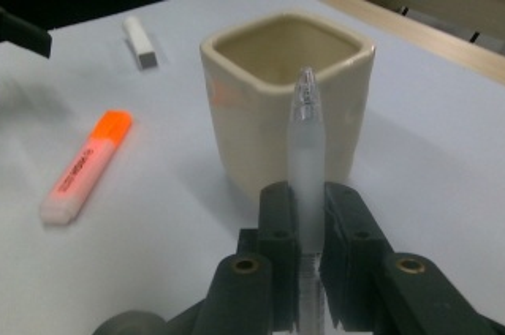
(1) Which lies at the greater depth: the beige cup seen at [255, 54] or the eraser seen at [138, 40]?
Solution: the eraser
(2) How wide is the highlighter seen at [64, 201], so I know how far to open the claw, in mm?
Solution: ~24 millimeters
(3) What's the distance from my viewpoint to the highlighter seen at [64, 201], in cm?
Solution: ~24 centimeters
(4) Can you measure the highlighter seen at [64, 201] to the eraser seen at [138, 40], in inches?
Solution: ~9 inches
